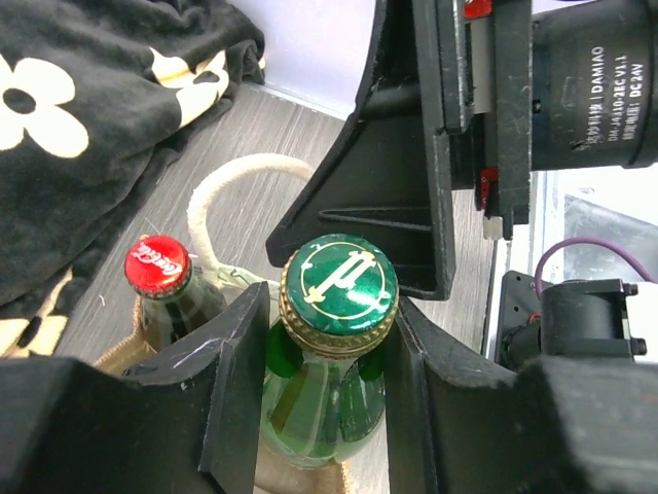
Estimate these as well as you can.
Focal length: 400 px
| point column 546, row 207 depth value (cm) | 54.4 |
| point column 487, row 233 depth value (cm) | 14.6 |
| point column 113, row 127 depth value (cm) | 36.2 |
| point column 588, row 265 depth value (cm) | 52.1 |
